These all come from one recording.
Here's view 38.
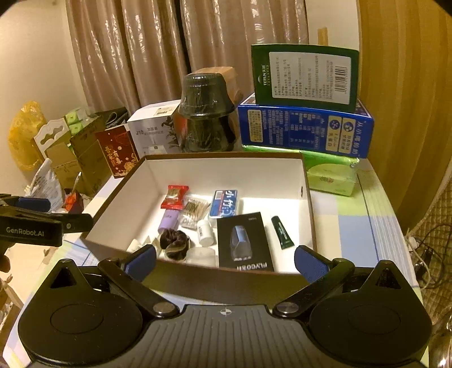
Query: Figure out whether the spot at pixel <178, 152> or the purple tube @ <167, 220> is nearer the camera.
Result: the purple tube @ <167, 220>
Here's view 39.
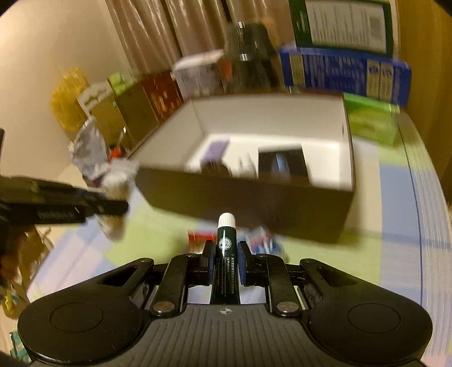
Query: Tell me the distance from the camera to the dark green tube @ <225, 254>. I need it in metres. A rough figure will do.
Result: 0.12 m
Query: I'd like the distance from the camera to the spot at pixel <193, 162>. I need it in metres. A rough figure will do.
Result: 0.46 m
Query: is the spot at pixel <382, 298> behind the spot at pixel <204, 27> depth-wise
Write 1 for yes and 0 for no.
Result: 0
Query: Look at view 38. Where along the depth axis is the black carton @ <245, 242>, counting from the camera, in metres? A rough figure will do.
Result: 0.32 m
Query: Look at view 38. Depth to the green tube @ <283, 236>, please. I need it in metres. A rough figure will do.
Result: 0.37 m
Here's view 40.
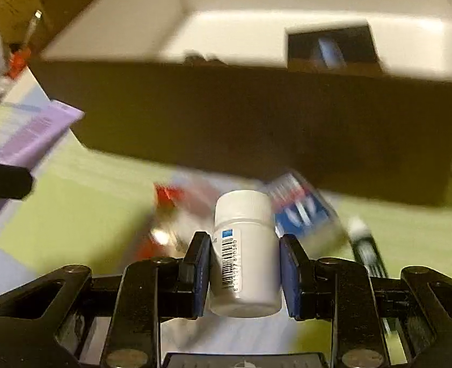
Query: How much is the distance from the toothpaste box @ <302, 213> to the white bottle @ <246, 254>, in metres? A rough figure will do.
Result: 0.13 m
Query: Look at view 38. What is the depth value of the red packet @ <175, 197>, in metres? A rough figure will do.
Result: 0.44 m
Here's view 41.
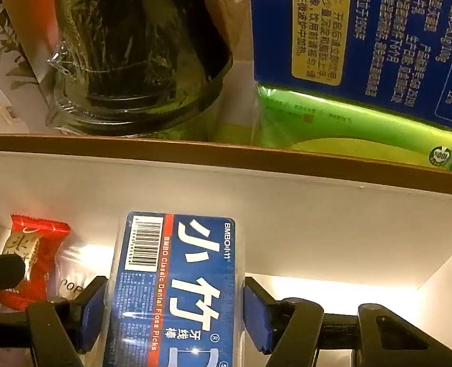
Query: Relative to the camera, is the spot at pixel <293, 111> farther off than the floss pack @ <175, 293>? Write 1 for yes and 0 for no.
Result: 1
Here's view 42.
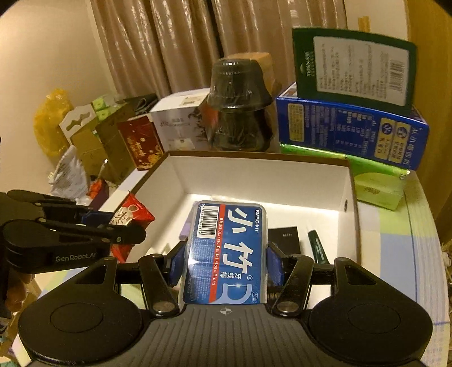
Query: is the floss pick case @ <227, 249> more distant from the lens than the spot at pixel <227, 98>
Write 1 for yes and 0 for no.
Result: 0
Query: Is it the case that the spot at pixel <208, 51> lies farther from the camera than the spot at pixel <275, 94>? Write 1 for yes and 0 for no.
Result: 1
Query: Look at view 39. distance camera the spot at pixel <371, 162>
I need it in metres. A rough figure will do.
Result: 0.34 m
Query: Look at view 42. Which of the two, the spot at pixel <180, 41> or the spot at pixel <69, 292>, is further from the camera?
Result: the spot at pixel <180, 41>
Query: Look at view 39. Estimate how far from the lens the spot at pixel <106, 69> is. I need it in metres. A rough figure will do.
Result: 1.43 m
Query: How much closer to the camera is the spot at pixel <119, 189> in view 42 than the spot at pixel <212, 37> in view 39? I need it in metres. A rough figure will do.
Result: 0.64 m
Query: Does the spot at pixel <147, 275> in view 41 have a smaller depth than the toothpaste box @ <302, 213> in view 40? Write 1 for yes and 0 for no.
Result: 1
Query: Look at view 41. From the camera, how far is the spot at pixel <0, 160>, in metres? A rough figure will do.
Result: 0.18 m
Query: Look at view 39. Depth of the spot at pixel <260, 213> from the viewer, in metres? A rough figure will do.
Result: 0.27 m
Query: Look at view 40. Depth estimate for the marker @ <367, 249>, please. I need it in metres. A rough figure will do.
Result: 0.24 m
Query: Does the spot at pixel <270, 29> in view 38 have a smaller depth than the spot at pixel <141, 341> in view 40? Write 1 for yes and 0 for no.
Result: 0
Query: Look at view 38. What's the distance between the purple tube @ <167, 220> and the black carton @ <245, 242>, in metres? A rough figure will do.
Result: 0.17 m
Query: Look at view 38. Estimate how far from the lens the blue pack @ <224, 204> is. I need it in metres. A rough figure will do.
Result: 0.42 m
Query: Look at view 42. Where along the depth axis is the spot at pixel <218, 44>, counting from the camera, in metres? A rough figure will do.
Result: 1.12 m
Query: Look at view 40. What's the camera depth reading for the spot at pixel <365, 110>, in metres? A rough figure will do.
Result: 0.21 m
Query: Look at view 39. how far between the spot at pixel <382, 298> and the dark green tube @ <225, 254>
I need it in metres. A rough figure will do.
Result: 0.09 m
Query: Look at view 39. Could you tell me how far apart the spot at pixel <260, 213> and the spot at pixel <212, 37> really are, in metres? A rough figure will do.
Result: 1.47 m
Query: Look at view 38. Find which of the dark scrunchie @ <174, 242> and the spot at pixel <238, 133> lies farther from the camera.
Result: the spot at pixel <238, 133>
